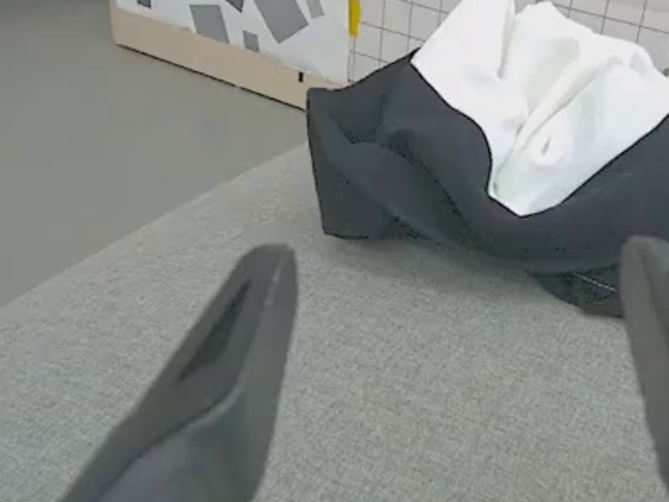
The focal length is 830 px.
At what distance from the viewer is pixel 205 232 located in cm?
42.9

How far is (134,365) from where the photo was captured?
0.339 metres

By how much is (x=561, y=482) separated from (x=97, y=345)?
0.196 m

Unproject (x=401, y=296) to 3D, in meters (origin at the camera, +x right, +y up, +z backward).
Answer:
(0.029, -0.019, -0.361)

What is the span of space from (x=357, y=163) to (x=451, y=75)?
63 mm

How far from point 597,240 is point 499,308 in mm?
51

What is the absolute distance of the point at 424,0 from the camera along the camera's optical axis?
1.185m

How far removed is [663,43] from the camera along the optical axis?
100.5 centimetres

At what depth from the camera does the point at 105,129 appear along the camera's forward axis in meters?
1.341

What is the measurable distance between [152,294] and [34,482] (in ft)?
0.339

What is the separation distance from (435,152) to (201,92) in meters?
1.186

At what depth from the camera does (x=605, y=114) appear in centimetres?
34.6

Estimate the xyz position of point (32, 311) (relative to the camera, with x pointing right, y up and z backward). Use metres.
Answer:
(-0.134, -0.026, -0.387)

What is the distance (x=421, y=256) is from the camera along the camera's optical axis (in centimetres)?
38.7

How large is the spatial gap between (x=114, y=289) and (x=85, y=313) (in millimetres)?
19

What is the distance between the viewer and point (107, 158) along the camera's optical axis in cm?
127.3

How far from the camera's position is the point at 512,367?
1.051ft

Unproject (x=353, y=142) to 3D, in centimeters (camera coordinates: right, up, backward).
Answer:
(0.8, 4.9, -36.8)
